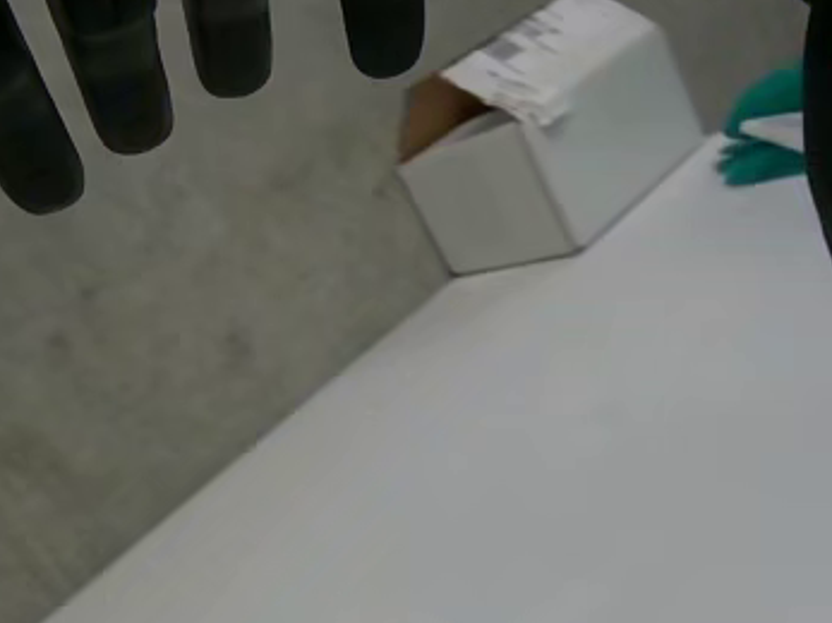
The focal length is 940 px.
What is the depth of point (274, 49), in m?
0.765
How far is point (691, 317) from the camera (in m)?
0.530
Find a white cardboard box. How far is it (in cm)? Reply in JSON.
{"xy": [550, 128], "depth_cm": 72.0}
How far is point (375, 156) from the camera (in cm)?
82.4
